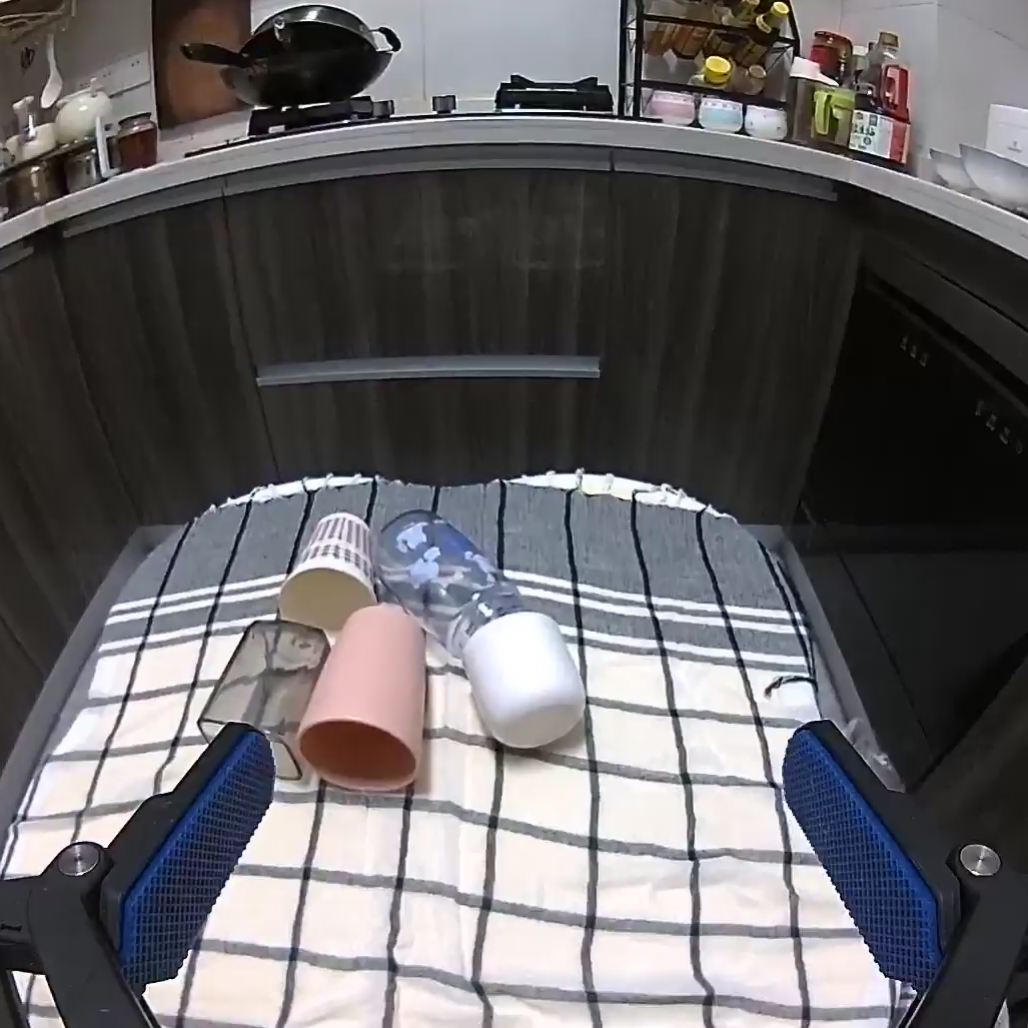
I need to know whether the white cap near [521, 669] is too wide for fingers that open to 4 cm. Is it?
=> Yes
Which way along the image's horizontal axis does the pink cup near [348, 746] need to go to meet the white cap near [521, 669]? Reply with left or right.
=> Right
